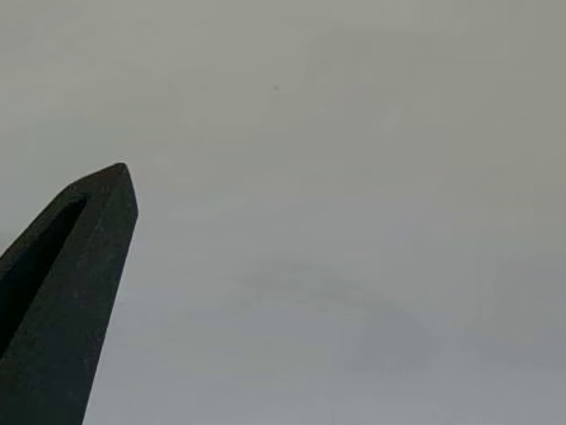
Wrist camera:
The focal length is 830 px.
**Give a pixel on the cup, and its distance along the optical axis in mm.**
I don't see the cup anywhere in the frame.

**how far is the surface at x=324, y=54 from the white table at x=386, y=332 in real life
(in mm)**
245mm

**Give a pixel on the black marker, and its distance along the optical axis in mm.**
I can't tell, because I don't see any black marker.

